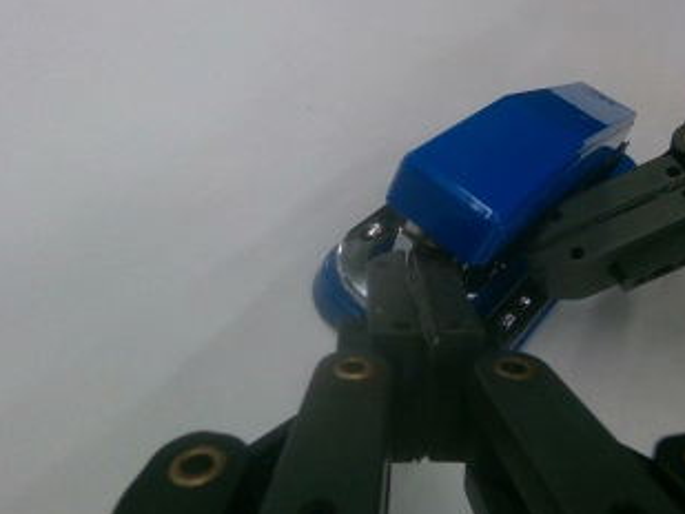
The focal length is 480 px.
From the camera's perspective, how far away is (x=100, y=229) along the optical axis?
144 millimetres

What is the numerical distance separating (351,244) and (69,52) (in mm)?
148

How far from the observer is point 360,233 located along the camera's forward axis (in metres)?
0.131

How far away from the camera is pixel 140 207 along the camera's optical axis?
151mm

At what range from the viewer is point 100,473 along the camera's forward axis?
4.15 inches

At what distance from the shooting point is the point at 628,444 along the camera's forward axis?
0.120m

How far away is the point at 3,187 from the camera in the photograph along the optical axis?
0.149m

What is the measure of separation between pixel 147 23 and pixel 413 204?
0.605 feet

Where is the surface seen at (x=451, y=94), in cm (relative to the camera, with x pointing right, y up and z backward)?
(4.8, 7.2, -21.0)

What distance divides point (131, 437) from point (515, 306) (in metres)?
0.098

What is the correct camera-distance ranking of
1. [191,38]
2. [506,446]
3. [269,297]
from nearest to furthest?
[506,446] < [269,297] < [191,38]

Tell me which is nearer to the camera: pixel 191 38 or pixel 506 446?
pixel 506 446

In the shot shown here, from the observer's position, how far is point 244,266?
0.143 m

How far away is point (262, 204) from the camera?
158 millimetres

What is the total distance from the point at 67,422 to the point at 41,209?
0.068 metres

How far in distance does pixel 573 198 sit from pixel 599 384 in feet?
0.182

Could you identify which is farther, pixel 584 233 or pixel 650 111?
pixel 650 111

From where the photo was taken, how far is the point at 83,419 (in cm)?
11.2

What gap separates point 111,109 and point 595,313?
179 mm

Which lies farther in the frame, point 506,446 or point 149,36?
point 149,36

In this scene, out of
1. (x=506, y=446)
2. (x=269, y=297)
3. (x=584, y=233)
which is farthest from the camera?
(x=269, y=297)

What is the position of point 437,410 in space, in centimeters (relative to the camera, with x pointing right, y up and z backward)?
(1.5, -2.4, -7.3)

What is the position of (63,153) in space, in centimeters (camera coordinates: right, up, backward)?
(-9.1, 3.4, -16.0)
